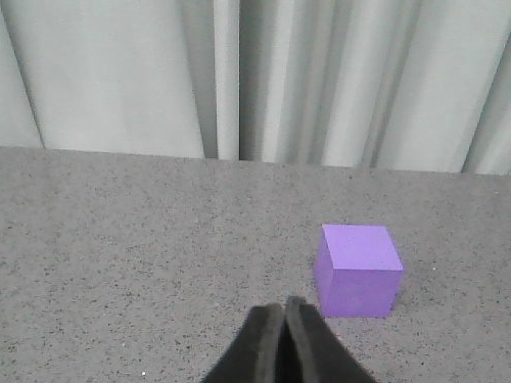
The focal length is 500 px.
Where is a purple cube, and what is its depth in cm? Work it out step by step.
Pixel: (359, 270)
Edge pixels: (358, 226), (358, 316)
Size in pixels = 316 - 226 = 90 px
Real size ≈ 8.1 cm
Distance from the camera = focal length * real size / size in pixels = 500 * 8.1 / 90 = 45.0 cm
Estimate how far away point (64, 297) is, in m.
0.439
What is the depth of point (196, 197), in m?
0.578
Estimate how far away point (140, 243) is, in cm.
50.4
